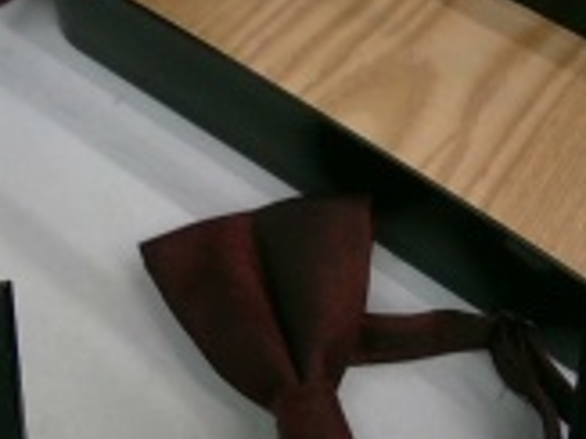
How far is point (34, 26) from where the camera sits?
23.4cm

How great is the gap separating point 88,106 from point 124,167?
0.02 m

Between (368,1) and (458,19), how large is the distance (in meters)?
0.03

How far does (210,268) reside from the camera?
0.18 m

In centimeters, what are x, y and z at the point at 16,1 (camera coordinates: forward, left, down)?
(23.9, 8.5, -6.6)

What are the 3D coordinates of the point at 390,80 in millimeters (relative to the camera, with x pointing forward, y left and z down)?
(229, -26, -38)

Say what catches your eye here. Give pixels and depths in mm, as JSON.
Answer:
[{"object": "wood-grain floor", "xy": [458, 66], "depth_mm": 236}]

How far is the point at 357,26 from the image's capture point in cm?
24.0

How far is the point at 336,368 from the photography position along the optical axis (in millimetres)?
166

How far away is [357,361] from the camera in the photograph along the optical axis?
18.5 cm

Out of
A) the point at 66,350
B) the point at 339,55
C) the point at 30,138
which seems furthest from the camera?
the point at 339,55

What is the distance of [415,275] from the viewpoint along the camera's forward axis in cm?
20.3

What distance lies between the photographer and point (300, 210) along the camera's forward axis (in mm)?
188

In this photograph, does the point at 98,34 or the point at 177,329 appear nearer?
the point at 177,329

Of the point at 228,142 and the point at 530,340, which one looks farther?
the point at 228,142

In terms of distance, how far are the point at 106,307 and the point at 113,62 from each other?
0.250ft

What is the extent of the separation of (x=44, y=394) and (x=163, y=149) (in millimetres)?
76

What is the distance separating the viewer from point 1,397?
0.10m
